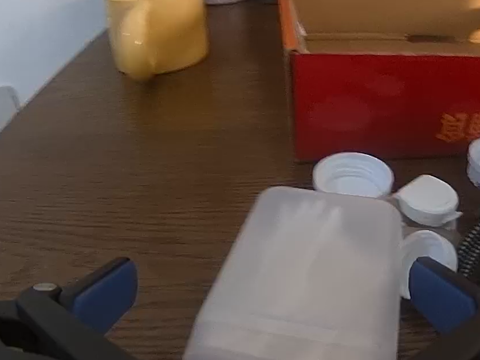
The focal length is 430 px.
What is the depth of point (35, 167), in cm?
27.1
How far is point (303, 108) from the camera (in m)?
0.234
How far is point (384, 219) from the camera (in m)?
0.162
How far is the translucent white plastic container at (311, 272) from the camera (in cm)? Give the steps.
Real size: about 6.3 cm
Edges: (215, 279), (400, 291)
Apparent size = sqrt((400 - 215)^2 + (291 - 279)^2) = 185 px
Depth = focal length * real size / apparent size = 430 * 6.3 / 185 = 14.6 cm
